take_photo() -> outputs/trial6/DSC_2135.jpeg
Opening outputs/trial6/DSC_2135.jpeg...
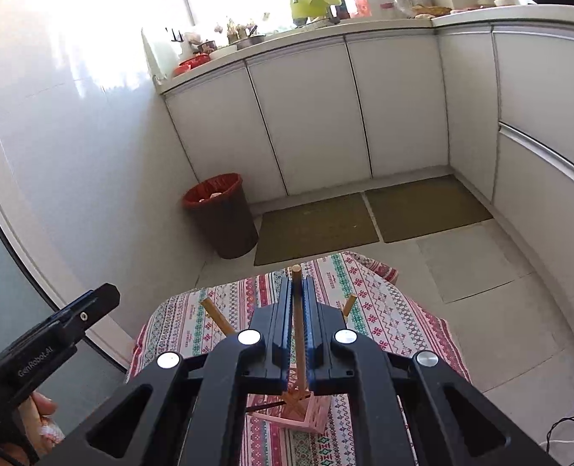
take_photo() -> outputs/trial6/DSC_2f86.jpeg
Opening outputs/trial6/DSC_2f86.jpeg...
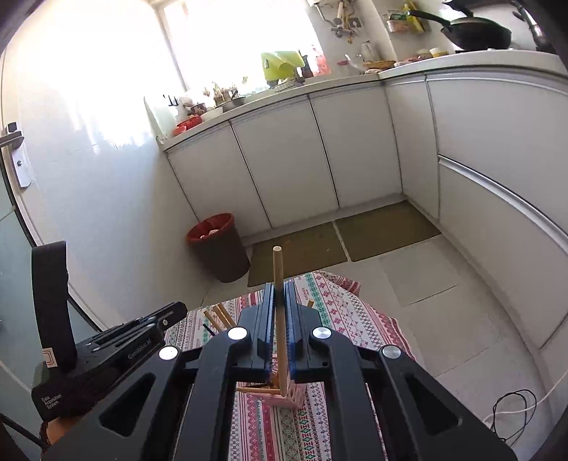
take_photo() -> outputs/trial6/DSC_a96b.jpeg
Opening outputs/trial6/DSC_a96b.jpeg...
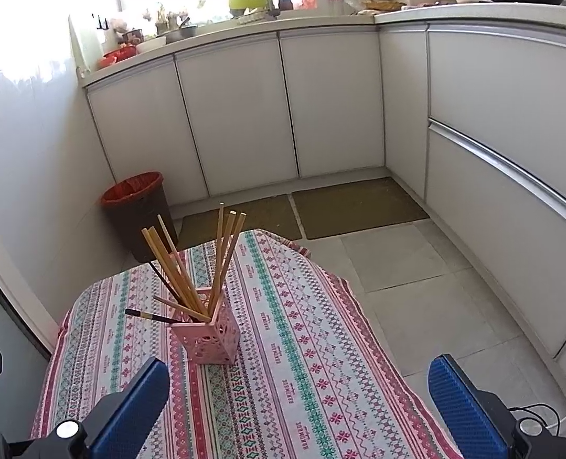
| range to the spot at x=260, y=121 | 1.271 m |
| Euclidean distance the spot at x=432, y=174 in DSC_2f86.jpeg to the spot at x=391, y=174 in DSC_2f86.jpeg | 0.351 m |
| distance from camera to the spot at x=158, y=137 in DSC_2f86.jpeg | 0.988 m |
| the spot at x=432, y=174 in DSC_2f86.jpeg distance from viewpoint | 0.781 m |
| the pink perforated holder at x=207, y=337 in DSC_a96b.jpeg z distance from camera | 0.429 m |
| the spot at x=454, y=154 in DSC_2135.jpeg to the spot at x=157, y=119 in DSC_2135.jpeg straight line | 1.306 m |
